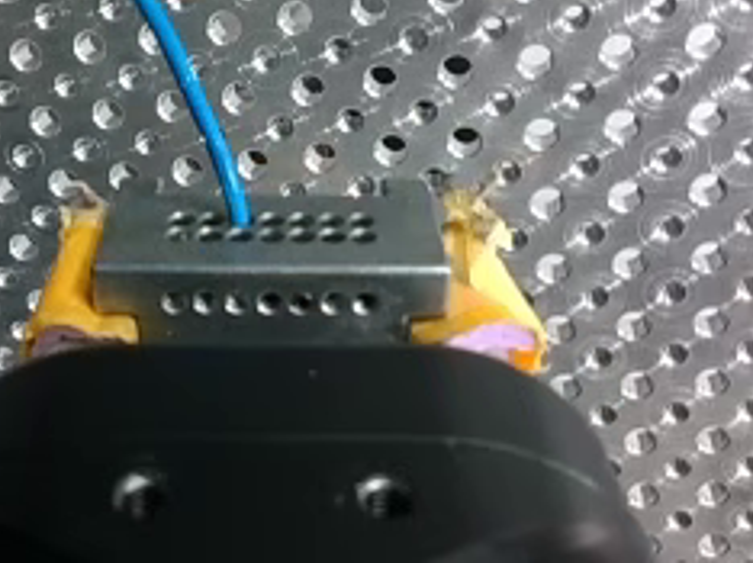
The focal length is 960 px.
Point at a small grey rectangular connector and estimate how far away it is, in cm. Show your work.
Pixel: (329, 275)
Endpoints: (93, 279), (444, 260)
Size in the image = sqrt((444 - 93)^2 + (279 - 260)^2) = 352 px
True size ≈ 4.3 cm
Distance from the camera = focal length * true size / size in the image = 960 * 4.3 / 352 = 11.7 cm
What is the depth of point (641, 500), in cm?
29.8
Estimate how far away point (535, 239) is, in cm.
27.0
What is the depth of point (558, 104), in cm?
25.3
